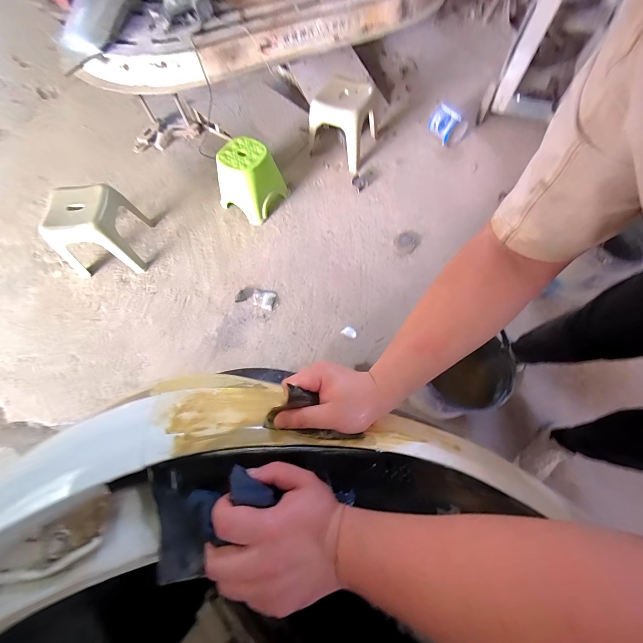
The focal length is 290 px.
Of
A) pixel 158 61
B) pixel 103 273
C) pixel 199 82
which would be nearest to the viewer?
pixel 158 61

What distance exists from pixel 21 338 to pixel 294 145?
5.881 feet

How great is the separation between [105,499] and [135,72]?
5.279 ft

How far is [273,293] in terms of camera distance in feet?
4.615

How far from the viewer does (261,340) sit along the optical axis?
4.357 feet

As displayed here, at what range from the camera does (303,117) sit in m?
1.896

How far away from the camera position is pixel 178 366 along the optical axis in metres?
1.274

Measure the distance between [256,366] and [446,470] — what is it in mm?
1032

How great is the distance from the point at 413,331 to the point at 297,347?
38.72 inches

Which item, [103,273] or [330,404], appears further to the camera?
[103,273]

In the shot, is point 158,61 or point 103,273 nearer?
point 158,61

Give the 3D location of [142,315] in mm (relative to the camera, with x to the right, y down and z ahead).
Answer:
(-848, -28, 1381)

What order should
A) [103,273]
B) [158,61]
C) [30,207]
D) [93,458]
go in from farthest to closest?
1. [30,207]
2. [103,273]
3. [158,61]
4. [93,458]

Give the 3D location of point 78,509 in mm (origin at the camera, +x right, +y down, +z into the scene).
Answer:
(-225, 174, 270)

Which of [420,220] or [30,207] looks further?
[30,207]

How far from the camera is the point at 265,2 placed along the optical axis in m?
1.283

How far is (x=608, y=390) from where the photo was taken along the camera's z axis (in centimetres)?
110.7

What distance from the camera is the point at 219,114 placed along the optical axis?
1695mm

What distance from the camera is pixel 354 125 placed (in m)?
1.550

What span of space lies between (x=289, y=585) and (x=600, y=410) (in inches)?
53.11

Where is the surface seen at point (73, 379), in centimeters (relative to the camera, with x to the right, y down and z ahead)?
(-108.5, 25.3, 128.1)

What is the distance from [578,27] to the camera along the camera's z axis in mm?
1629

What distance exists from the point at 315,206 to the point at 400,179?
0.520 metres
